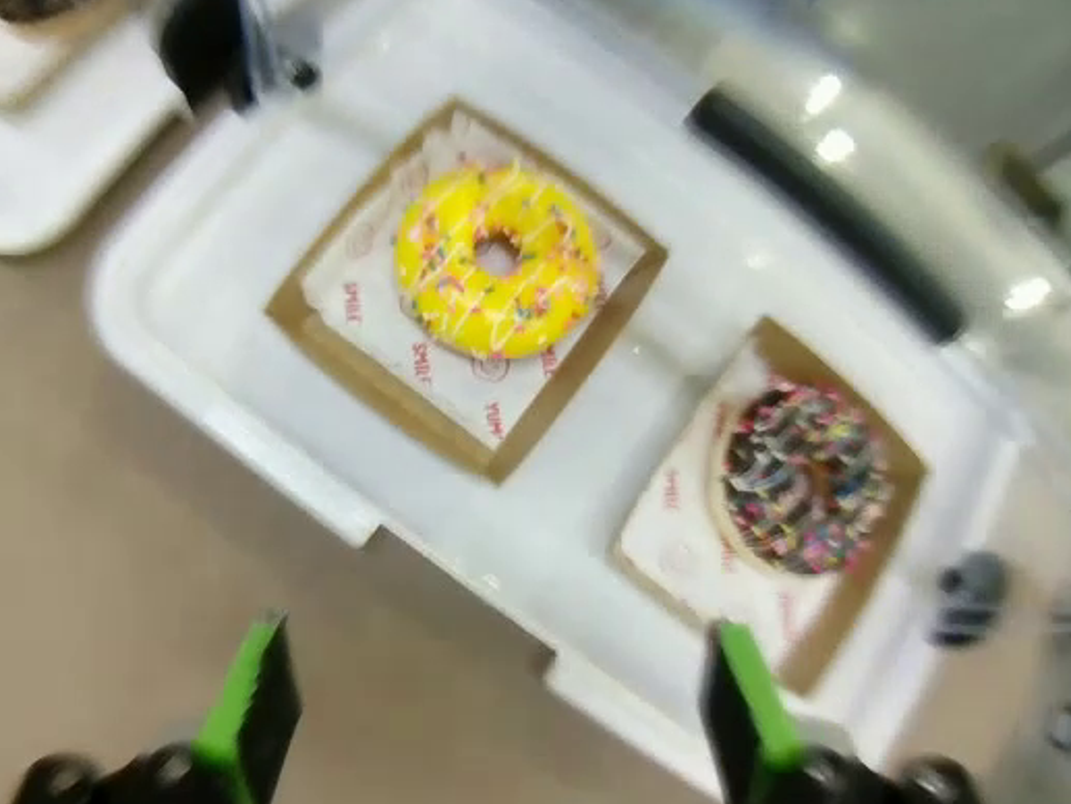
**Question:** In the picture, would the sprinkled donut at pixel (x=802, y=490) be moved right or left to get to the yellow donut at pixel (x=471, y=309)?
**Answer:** left

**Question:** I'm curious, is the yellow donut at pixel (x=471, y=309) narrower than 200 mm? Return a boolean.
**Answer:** true

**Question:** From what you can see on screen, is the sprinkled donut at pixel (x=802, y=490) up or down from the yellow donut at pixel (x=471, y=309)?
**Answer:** down

